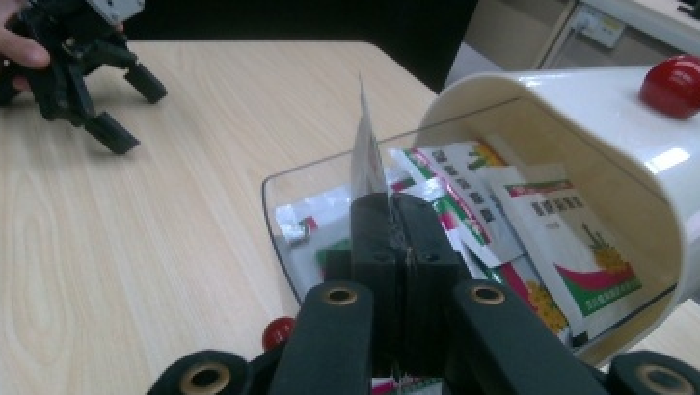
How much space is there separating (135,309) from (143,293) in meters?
0.012

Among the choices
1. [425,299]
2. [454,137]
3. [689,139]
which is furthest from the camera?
[454,137]

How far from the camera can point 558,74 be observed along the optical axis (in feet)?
0.594

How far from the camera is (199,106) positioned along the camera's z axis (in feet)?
1.511

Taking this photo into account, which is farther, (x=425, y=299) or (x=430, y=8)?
(x=430, y=8)

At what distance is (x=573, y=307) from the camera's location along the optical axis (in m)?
0.167

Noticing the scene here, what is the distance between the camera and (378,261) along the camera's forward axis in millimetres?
83

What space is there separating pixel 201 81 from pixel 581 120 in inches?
17.66

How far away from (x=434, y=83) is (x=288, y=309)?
1.596 meters

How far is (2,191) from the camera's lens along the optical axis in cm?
31.4

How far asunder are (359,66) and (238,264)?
421 mm

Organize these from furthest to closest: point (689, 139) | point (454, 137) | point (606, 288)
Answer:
point (454, 137) → point (606, 288) → point (689, 139)

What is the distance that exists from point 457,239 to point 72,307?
9.65 inches

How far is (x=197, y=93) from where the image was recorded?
1.571 ft

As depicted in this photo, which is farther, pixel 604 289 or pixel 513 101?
pixel 513 101

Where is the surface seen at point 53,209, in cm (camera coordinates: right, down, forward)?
(-22.5, 0.9, 31.4)

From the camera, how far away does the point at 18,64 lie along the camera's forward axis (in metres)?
0.351

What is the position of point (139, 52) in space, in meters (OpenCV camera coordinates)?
(-0.258, -0.178, 0.512)

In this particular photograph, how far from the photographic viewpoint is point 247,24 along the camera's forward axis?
1.159 m

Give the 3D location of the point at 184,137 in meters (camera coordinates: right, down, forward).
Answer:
(-0.165, -0.059, 0.415)

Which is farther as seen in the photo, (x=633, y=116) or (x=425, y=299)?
(x=633, y=116)

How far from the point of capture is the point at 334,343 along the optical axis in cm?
6.0

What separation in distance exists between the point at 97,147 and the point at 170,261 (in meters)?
0.148
